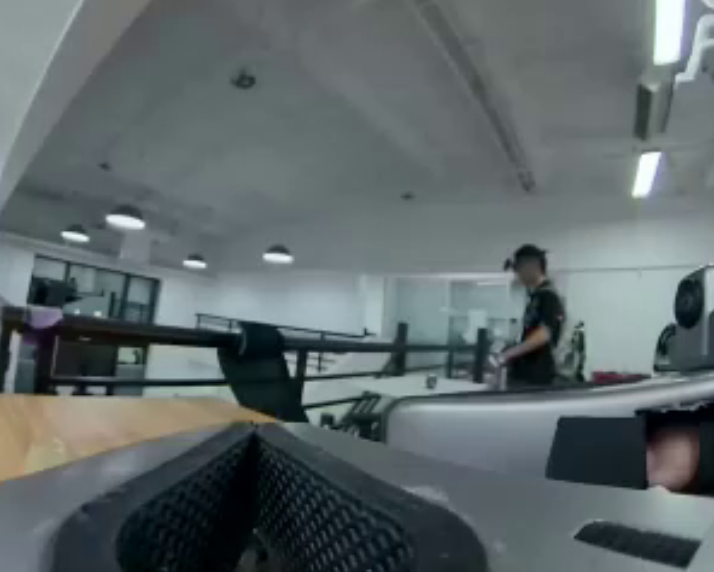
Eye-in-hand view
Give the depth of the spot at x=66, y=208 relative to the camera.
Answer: The camera is separated from the spot at x=66, y=208 by 491.9 centimeters.
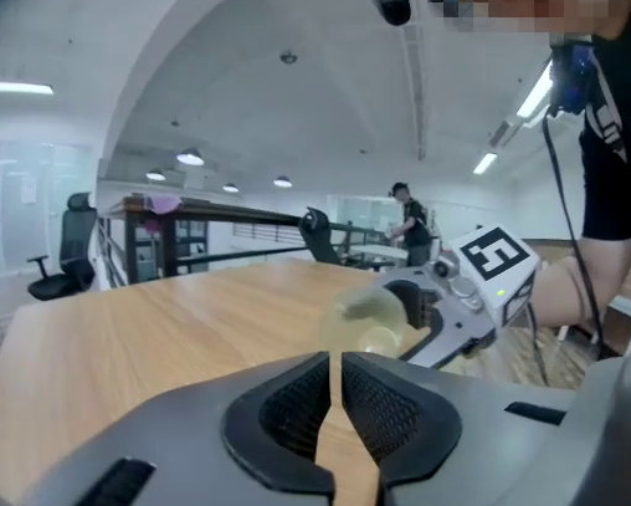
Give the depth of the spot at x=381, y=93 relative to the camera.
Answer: The camera is separated from the spot at x=381, y=93 by 259.2 centimeters.
